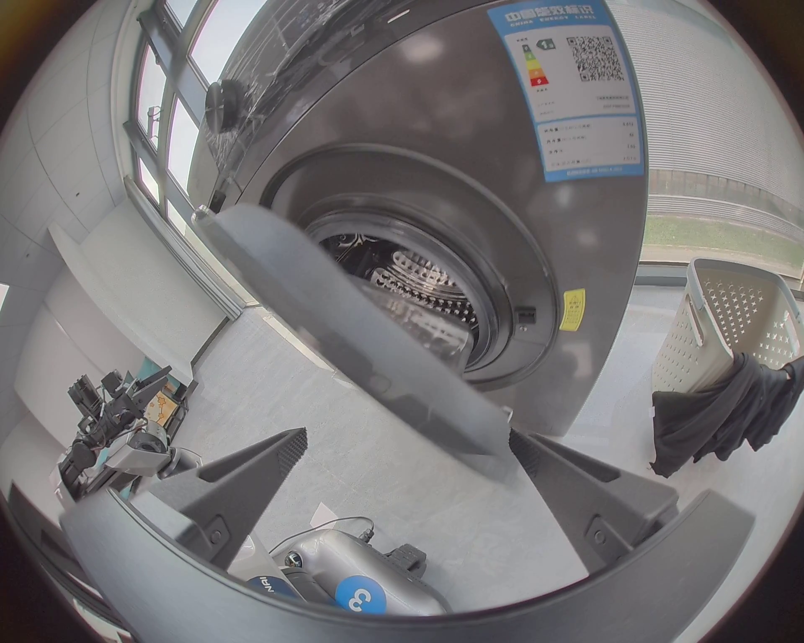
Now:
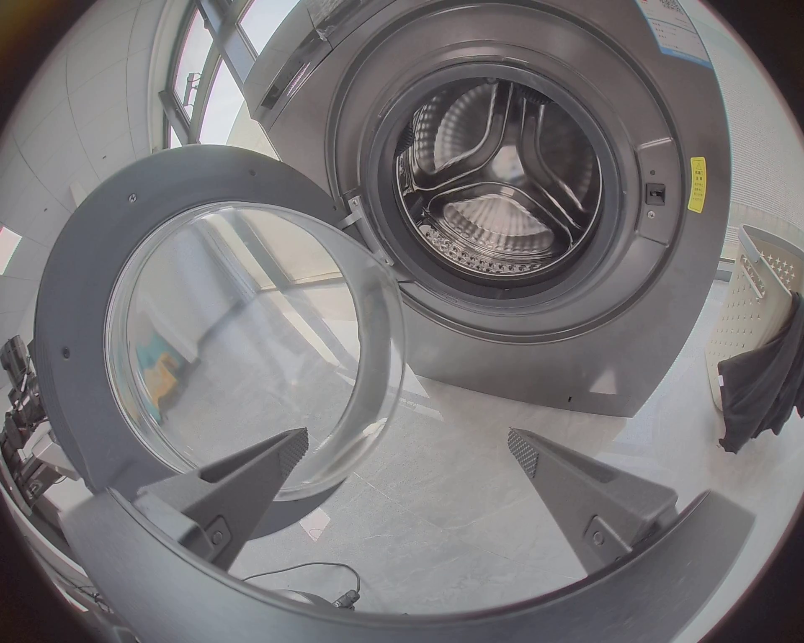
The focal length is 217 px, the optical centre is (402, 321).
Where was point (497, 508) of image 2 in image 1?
[447, 507]
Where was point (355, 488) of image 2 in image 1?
[343, 493]
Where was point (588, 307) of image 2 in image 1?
[487, 375]
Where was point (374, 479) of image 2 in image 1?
[356, 486]
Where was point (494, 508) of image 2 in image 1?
[445, 507]
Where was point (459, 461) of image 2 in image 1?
[419, 470]
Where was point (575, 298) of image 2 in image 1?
[475, 370]
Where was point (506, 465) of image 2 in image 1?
[454, 473]
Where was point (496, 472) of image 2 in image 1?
[447, 478]
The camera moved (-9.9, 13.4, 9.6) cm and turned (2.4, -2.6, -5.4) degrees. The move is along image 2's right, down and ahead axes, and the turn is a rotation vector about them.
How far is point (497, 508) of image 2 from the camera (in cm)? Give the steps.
In image 1: (447, 507)
Lens distortion: too large to triangulate
Depth ~ 32.7 cm
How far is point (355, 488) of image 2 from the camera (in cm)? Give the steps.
In image 1: (343, 493)
Lens distortion: too large to triangulate
Depth ~ 47.3 cm
